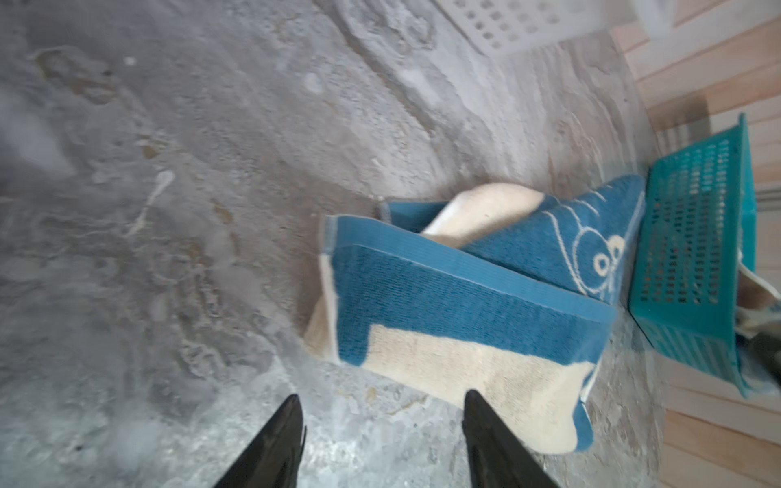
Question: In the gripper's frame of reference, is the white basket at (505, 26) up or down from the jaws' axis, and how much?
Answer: 13.2 centimetres up

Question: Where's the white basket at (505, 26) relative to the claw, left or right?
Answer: right

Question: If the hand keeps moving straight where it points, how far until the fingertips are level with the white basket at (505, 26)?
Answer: about 16.8 centimetres

